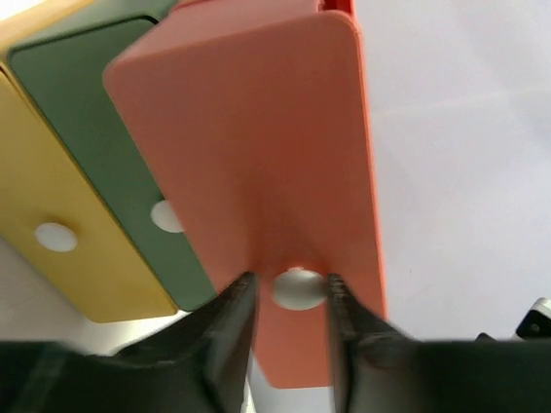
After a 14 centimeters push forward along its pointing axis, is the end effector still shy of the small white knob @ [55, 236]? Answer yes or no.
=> No.
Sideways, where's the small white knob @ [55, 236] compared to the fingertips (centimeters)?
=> Left 14.1 centimeters.
